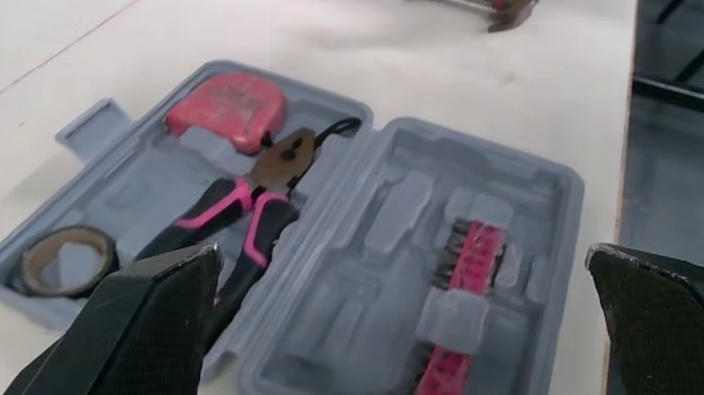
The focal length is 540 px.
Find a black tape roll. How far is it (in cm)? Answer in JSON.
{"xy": [25, 280], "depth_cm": 23.9}
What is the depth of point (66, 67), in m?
0.365
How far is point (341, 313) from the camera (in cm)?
24.7
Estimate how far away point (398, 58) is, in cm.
40.6
